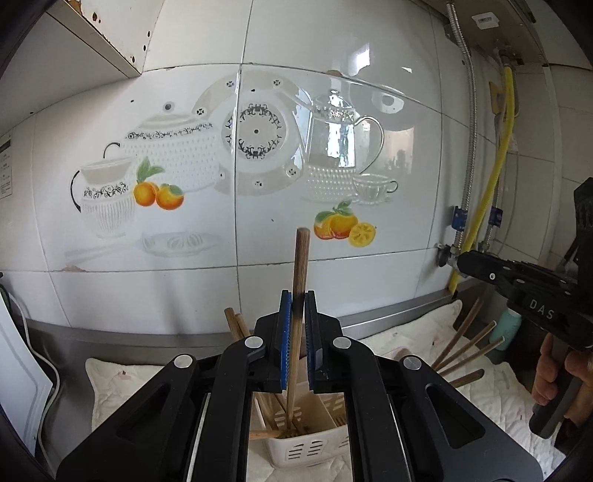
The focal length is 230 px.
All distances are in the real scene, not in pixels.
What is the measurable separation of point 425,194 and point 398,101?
0.160m

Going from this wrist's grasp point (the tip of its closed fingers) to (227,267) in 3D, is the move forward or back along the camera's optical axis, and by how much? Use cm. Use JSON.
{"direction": "forward", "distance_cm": 15.0}

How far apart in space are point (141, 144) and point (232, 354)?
0.253m

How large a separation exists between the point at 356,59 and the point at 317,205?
218 mm

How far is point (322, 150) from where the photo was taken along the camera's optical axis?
26.7 centimetres

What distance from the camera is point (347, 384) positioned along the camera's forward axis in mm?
61

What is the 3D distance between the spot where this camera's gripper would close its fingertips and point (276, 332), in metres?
0.046

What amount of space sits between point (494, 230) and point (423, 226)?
13.42 inches

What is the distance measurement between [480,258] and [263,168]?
0.241 meters

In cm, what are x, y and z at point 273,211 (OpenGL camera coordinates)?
(-3.1, 3.5, -27.5)

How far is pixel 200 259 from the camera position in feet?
0.872

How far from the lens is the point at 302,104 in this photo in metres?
0.241

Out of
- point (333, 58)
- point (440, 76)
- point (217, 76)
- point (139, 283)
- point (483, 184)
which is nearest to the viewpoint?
point (217, 76)

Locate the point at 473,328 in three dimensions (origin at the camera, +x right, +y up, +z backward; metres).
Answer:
(0.473, -0.241, -0.452)

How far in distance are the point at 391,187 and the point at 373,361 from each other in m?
0.298

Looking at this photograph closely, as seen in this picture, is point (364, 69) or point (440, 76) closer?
point (364, 69)

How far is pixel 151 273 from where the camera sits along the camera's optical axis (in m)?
0.251

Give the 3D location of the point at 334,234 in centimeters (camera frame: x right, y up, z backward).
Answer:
(4.8, 0.7, -31.0)

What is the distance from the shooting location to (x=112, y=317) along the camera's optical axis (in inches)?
9.71

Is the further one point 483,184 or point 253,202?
point 483,184

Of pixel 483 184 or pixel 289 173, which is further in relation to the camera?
pixel 483 184

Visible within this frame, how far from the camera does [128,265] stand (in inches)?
9.31

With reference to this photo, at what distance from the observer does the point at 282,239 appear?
0.952ft

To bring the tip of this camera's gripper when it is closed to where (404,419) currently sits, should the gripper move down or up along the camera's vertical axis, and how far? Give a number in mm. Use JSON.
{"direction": "down", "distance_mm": 18}

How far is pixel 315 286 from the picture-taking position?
0.330m

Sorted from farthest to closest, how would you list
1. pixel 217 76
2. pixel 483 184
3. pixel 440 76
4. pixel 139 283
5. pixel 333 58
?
pixel 483 184, pixel 440 76, pixel 139 283, pixel 333 58, pixel 217 76

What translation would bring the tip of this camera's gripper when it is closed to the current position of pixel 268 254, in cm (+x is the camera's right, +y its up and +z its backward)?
(-3.9, 1.6, -16.0)
